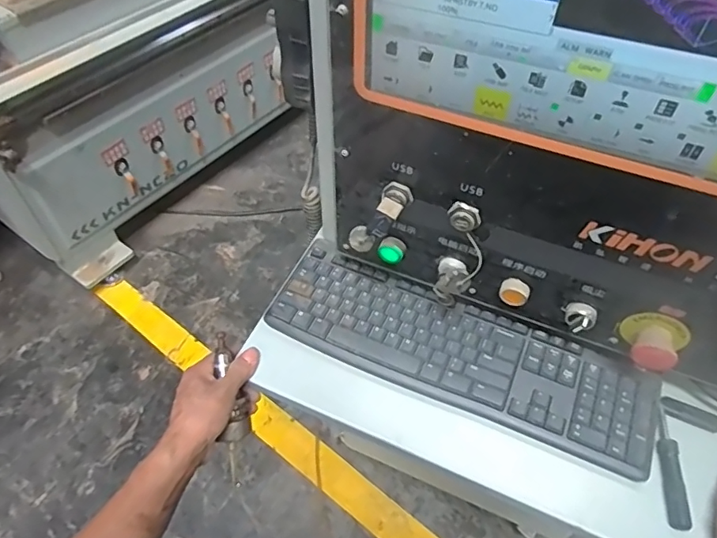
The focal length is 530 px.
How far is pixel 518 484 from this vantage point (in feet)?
1.83

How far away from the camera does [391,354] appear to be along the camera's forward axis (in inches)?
23.51

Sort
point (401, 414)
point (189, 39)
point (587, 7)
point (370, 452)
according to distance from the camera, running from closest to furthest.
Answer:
point (587, 7)
point (401, 414)
point (370, 452)
point (189, 39)

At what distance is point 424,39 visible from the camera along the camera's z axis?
0.42 meters

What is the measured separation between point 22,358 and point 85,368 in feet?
0.85

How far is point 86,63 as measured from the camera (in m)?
1.59

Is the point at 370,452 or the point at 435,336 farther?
the point at 370,452

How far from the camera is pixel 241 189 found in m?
2.42

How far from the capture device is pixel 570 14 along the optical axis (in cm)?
35.9

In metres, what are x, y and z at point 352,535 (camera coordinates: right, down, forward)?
(-0.015, 0.735, 1.453)

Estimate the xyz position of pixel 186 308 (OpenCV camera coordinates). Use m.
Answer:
(-0.634, 0.147, 1.934)

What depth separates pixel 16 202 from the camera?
64.30 inches

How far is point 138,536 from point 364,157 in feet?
1.32

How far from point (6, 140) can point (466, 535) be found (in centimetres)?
167.6

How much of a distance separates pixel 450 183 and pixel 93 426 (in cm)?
159.1

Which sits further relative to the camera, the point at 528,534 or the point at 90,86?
the point at 90,86

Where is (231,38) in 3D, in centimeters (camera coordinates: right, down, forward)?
(-46.7, -84.6, 193.2)

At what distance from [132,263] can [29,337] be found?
17.08 inches

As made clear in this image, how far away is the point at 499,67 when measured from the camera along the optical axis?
409 millimetres

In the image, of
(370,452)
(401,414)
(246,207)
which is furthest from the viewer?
(246,207)

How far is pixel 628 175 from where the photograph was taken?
41.9cm

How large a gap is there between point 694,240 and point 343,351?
1.184 feet

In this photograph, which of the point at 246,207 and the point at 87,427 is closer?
the point at 87,427
